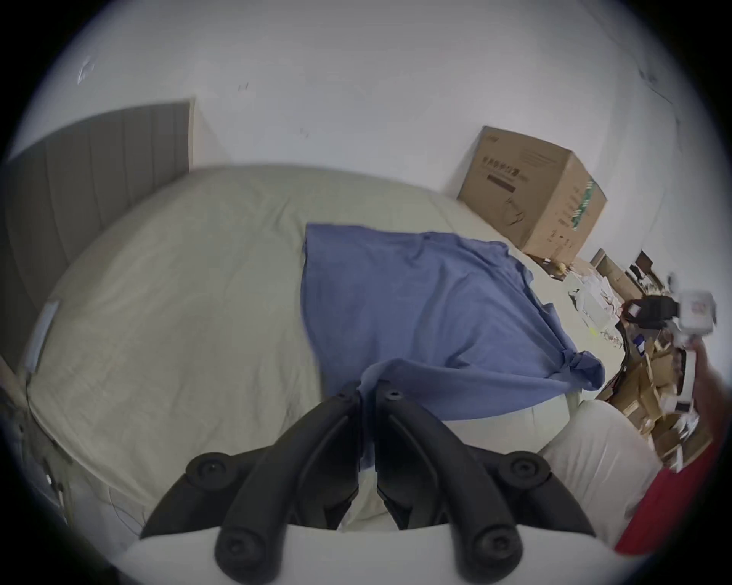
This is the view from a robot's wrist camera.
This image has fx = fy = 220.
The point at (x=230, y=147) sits 75 centimeters from the camera.
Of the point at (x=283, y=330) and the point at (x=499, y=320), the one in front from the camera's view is the point at (x=283, y=330).
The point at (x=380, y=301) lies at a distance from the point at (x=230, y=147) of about 108 centimeters.
